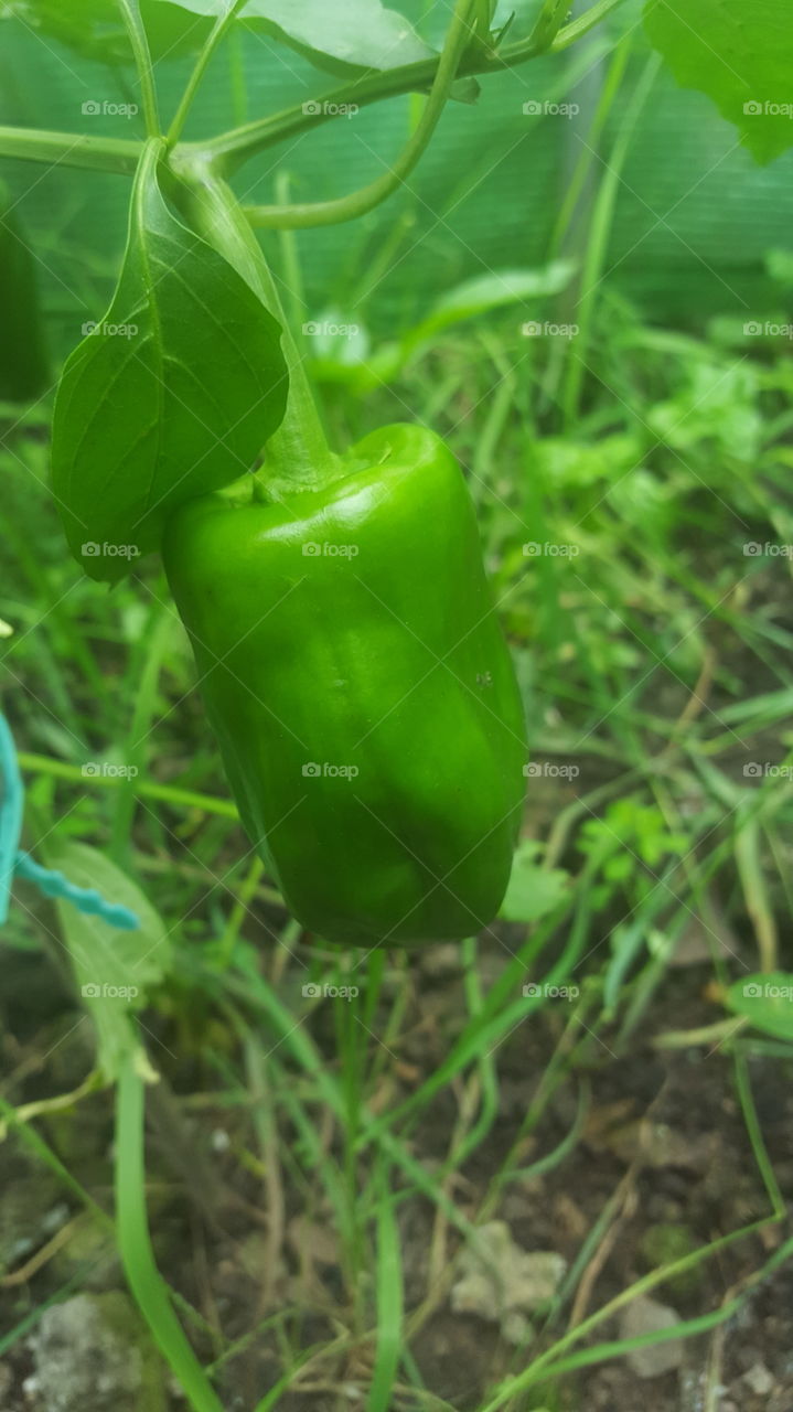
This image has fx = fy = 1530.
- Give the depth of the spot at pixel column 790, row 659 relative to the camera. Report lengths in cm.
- 61.8 cm
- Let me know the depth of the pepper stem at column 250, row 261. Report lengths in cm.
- 30.4 cm
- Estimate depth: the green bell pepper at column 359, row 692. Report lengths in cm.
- 32.3 cm
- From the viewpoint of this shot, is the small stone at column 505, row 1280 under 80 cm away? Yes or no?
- yes
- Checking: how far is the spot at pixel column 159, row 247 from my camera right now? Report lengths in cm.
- 28.6 cm
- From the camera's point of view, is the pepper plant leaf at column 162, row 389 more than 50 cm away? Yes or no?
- no
